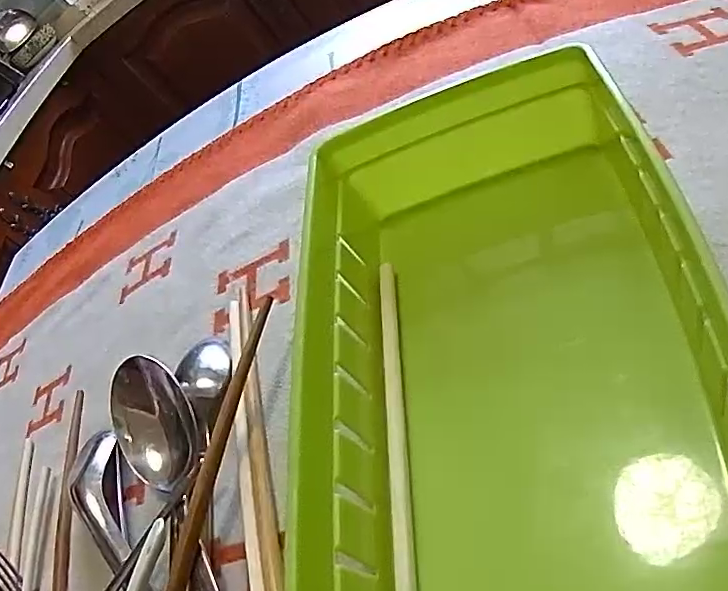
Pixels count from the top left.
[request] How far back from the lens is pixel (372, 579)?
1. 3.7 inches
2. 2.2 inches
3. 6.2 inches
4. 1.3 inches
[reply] 3
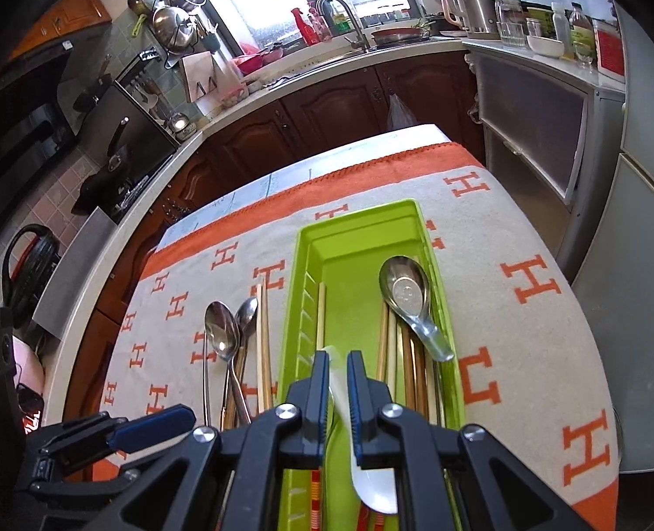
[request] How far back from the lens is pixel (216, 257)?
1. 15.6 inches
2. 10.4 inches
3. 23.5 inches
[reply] 1
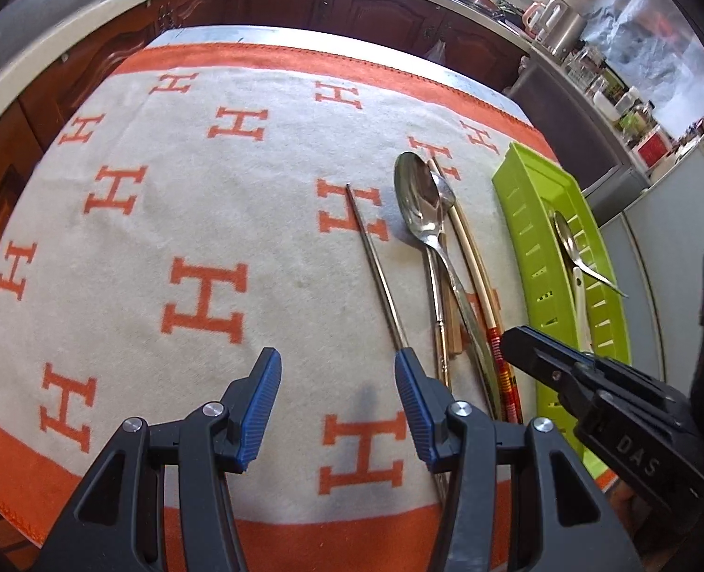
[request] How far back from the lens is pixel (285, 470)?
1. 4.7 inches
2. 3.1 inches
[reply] 1
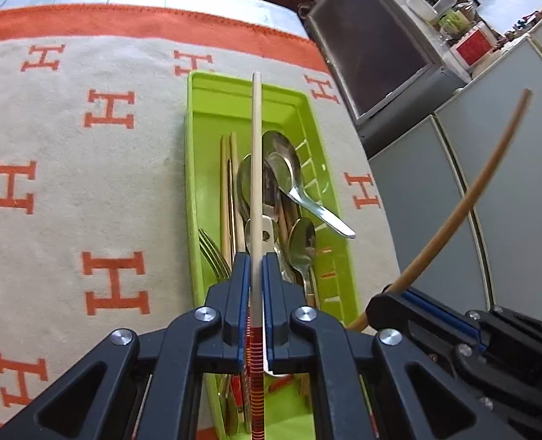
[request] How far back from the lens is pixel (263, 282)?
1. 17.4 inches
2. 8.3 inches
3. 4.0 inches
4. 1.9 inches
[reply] 3
